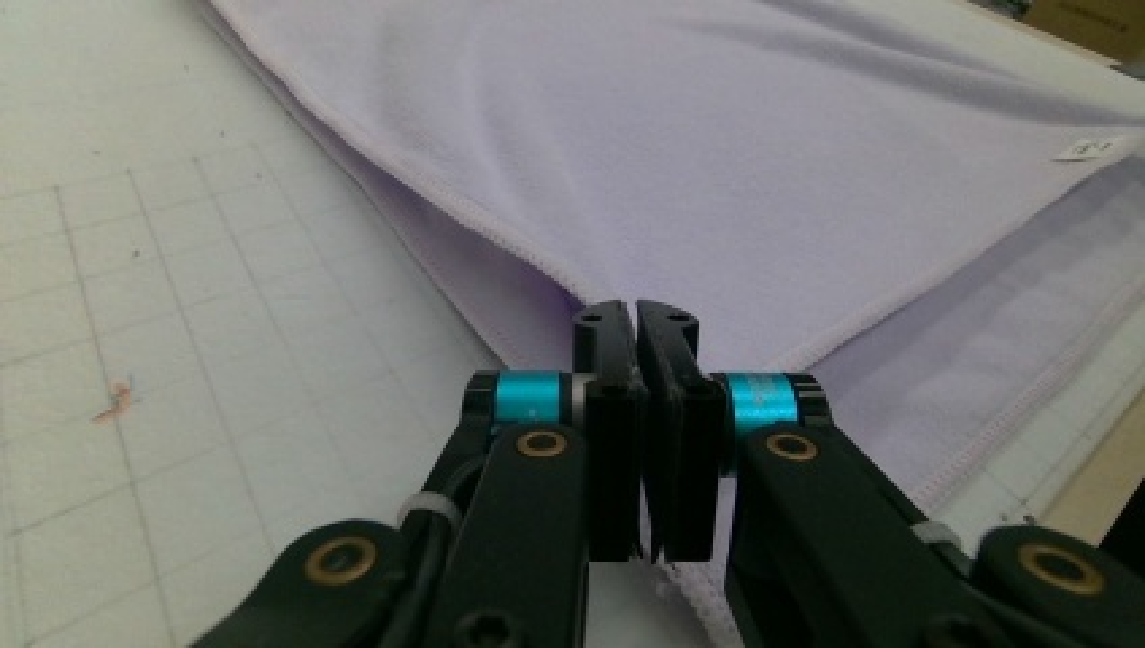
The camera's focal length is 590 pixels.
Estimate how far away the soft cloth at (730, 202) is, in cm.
23.0
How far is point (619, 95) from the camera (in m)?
0.262
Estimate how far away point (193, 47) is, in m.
0.256
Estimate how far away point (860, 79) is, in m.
0.307
